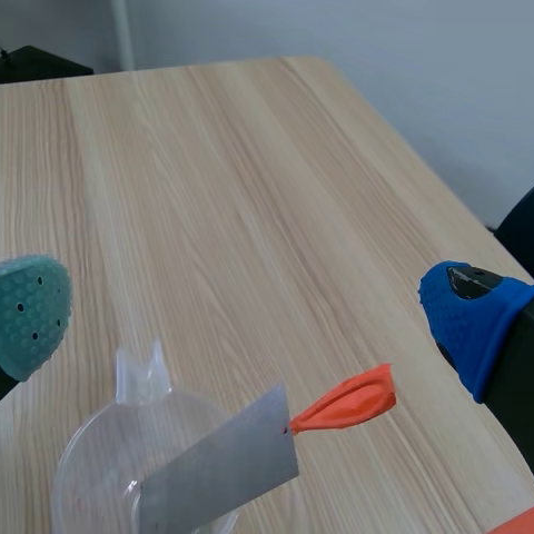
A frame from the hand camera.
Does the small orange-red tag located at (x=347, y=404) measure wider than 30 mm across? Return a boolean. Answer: False
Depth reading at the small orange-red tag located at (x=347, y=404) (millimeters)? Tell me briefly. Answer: Roughly 175 mm from the viewpoint.
